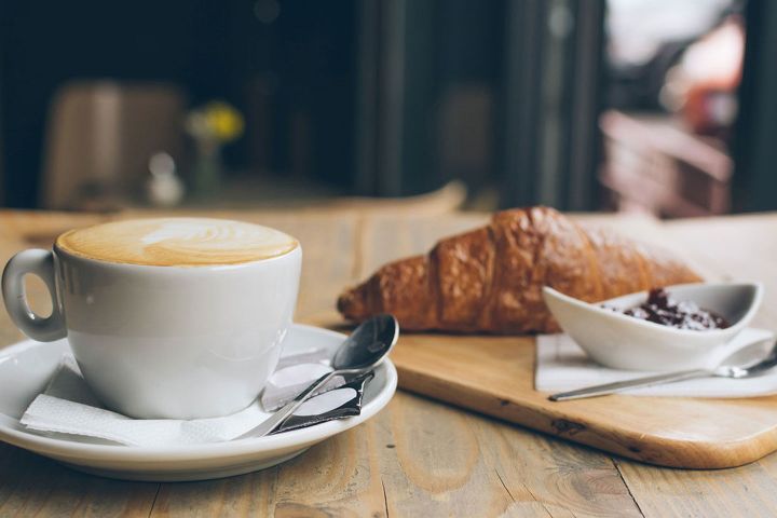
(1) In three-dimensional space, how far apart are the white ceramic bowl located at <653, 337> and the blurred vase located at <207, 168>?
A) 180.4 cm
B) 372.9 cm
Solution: A
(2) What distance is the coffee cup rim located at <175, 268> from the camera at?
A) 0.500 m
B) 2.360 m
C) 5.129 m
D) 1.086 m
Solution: A
